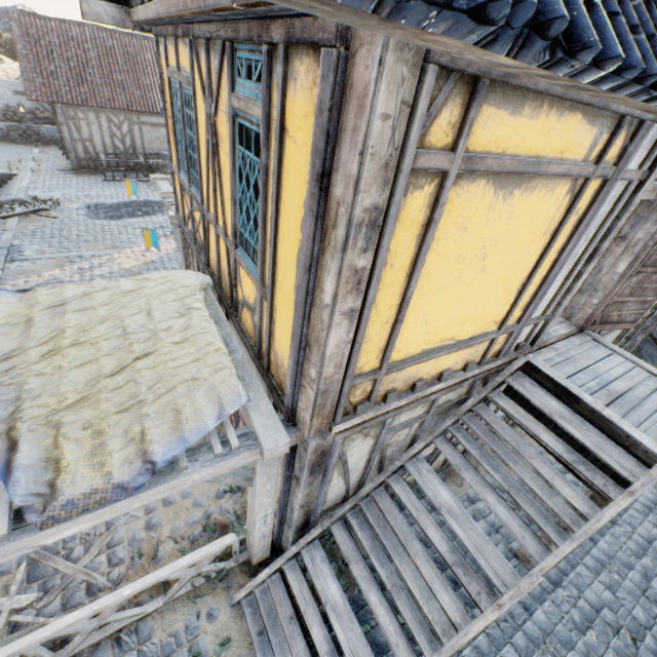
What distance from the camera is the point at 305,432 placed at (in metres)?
3.06

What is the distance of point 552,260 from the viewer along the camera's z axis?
350 centimetres

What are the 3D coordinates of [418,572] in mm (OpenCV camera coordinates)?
(1048, 2844, 3832)

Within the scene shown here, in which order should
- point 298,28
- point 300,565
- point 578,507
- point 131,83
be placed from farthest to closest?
point 131,83, point 300,565, point 578,507, point 298,28

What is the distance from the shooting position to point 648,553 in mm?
5723

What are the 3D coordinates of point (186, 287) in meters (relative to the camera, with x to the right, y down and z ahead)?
(-1.95, -0.56, 4.50)

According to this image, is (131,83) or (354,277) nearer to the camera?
(354,277)

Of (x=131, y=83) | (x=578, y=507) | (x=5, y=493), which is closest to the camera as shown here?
(x=5, y=493)

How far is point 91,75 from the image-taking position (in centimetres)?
1586

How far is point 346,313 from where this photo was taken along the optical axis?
2.32 m

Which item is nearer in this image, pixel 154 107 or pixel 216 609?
pixel 216 609

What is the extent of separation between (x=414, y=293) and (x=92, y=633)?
5.37 meters

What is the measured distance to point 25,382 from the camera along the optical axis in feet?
9.70

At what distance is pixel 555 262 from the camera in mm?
3518

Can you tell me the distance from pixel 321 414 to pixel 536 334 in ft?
11.4

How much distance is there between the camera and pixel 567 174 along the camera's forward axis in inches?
103

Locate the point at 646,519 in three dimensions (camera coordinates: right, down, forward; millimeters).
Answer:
(6026, 3631, 6230)

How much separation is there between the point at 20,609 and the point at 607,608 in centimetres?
809

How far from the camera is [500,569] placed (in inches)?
139

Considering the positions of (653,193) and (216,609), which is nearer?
(653,193)

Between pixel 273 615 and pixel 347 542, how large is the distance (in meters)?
1.28

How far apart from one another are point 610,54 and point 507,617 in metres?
6.39

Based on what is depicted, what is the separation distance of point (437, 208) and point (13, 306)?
462 centimetres
